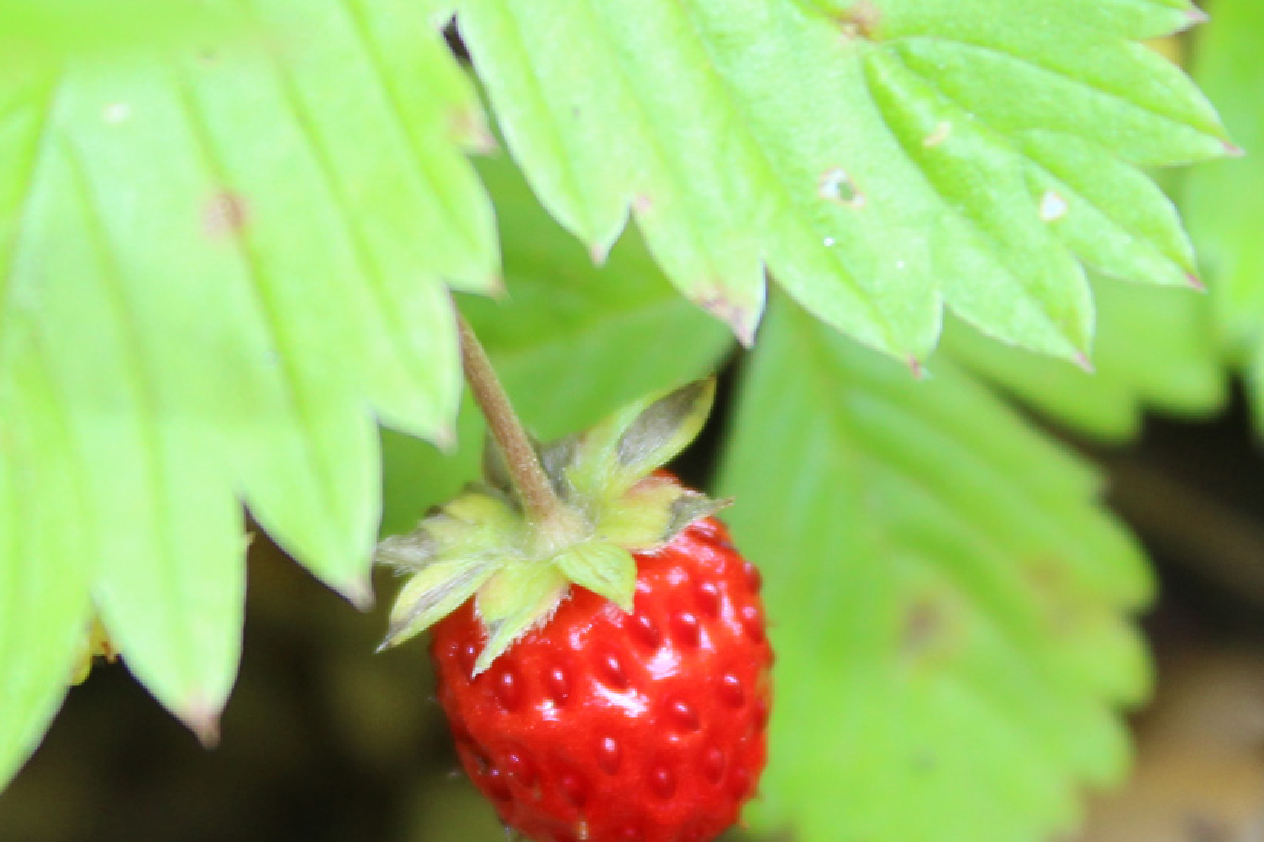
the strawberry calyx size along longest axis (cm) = 1.3
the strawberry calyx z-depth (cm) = 7.8
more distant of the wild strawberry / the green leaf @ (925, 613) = green leaf
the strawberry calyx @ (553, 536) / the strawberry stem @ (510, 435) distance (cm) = 0.4
